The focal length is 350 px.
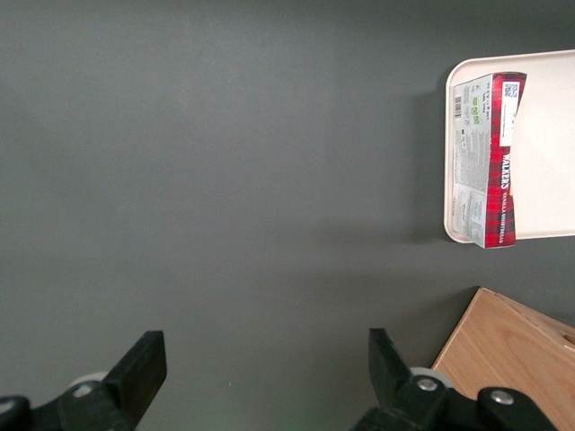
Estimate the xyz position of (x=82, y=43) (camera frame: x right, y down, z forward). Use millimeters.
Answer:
(-296, -251, 492)

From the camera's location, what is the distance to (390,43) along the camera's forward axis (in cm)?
48.5

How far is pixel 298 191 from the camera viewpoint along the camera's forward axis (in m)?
0.534

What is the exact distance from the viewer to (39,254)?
566mm

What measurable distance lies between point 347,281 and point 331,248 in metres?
0.063

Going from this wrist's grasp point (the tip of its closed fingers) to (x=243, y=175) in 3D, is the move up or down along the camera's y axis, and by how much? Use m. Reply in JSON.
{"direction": "up", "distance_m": 0.120}

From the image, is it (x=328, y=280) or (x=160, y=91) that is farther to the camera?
(x=328, y=280)

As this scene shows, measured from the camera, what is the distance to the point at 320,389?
2.008 ft

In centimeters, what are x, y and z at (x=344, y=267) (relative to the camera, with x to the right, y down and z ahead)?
(8.7, 7.5, 56.0)

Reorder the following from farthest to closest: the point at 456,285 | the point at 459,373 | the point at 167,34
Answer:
the point at 456,285
the point at 459,373
the point at 167,34

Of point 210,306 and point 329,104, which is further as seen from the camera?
point 210,306

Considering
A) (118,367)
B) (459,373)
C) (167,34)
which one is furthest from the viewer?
(459,373)

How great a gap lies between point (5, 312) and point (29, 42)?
43.5 cm

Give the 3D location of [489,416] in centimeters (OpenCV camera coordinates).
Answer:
(5.2, 5.1, 9.1)

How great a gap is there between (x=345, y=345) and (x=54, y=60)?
24.65 inches

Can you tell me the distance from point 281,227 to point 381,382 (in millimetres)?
427

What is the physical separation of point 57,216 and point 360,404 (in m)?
0.601

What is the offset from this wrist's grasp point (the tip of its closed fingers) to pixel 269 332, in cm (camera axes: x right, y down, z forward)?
(-2.2, 13.8, 42.6)

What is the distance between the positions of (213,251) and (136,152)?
192 mm

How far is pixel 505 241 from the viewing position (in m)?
0.444

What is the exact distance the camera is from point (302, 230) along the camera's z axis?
0.548 metres

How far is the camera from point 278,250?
1.823 feet

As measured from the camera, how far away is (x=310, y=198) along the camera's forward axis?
1.759 feet

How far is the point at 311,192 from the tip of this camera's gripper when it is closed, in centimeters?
38.5

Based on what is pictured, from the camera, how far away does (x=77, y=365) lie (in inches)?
24.12

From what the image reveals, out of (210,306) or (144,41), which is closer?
(144,41)

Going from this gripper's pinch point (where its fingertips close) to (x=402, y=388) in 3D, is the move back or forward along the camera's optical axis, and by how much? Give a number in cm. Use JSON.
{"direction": "back", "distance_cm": 5.8}
